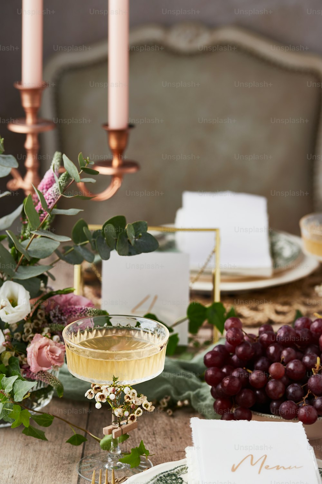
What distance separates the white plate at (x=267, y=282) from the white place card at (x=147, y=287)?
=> roughly 260 mm
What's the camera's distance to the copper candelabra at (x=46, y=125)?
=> roughly 1055 mm
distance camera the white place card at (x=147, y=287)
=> roughly 1034 mm
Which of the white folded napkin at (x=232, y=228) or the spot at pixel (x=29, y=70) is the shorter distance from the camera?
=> the spot at pixel (x=29, y=70)
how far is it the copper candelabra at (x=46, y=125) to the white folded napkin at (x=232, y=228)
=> roughly 386 mm
